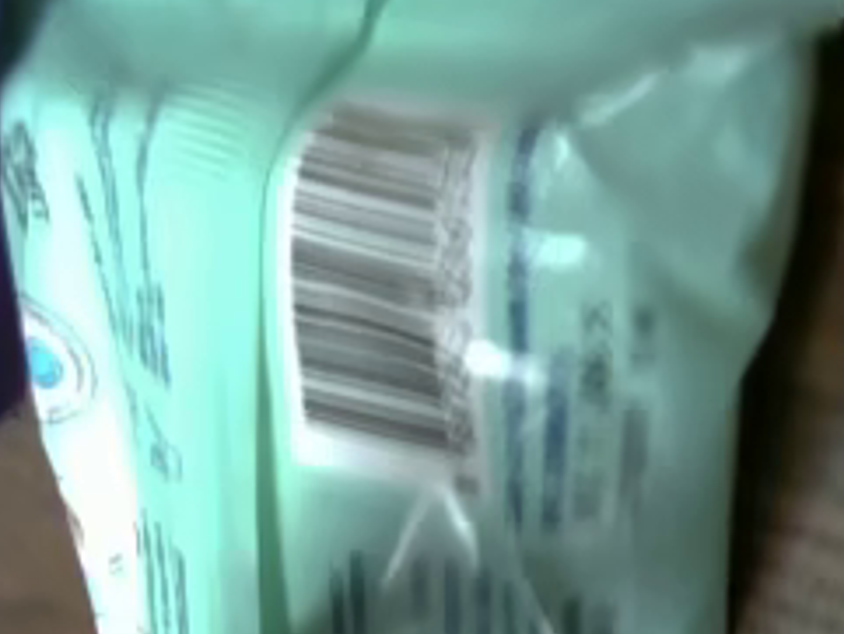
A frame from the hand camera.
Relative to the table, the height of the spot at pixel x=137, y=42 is 1.9 cm.
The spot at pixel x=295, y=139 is 2.3 cm above the table.
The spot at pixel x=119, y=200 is 2.5 cm above the table.
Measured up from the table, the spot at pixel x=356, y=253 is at 2.5 cm.
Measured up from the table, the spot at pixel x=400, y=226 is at 2.4 cm.
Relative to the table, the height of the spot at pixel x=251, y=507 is 2.9 cm.
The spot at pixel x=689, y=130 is 1.8 cm above the table.
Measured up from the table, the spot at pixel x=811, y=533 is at 0.0 cm.
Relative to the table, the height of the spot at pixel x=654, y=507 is 1.9 cm.
